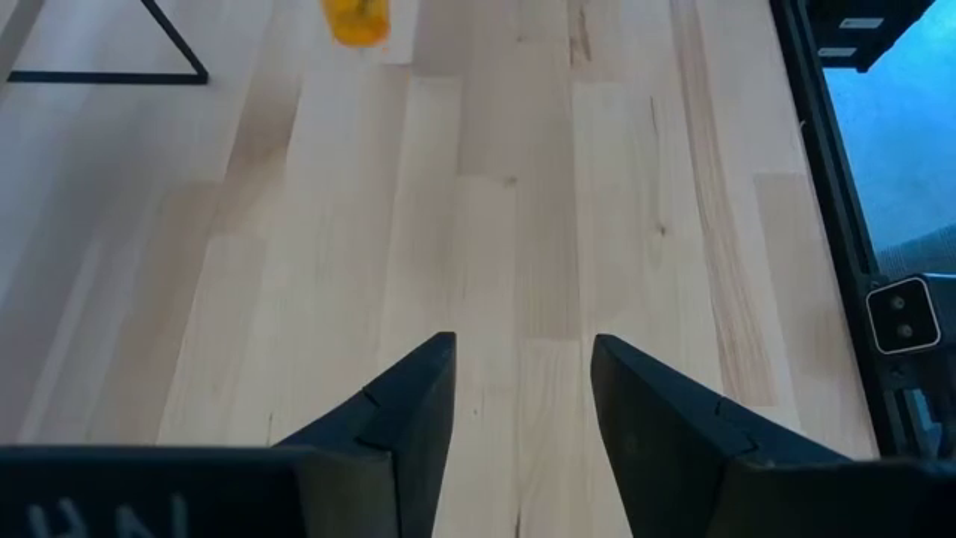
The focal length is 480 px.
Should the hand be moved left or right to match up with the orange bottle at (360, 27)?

left

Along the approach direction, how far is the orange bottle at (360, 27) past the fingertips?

21.9 centimeters

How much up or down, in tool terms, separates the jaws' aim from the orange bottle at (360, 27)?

up: 9.5 centimeters

